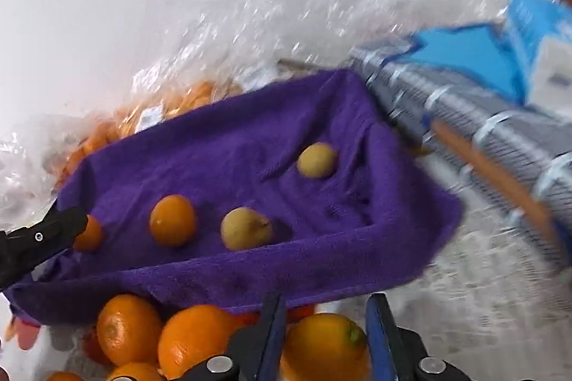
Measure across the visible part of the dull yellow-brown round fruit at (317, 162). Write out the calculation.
Real size ≈ 2.3 cm
Endpoints: (317, 143), (317, 178)
Size in the image = 178 − 143 = 35 px
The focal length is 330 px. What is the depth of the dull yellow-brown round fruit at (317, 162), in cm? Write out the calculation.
Depth = focal length × real size ÷ size in the image = 330 × 2.3 ÷ 35 = 21.7 cm
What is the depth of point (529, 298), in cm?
12.8
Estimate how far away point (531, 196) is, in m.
0.132
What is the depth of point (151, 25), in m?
0.374
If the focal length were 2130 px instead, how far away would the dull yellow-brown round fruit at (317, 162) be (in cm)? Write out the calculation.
Depth = focal length × real size ÷ size in the image = 2130 × 2.3 ÷ 35 = 140.0 cm
